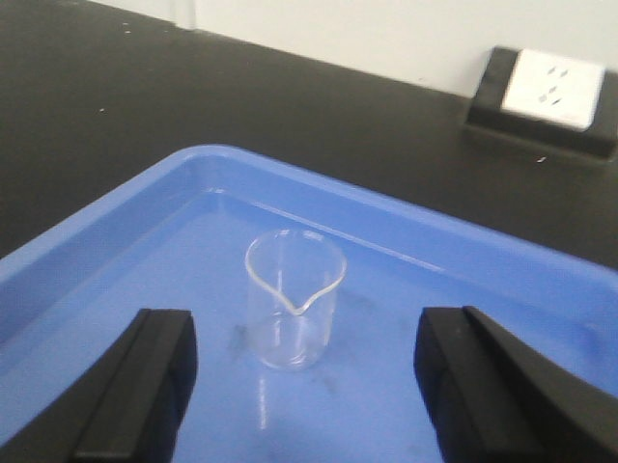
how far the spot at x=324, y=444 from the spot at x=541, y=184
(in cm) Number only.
33.8
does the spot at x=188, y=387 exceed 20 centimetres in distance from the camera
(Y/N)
N
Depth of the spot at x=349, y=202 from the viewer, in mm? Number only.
341
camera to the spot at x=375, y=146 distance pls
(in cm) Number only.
48.1
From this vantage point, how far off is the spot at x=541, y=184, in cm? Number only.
45.3
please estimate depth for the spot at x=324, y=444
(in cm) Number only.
22.6
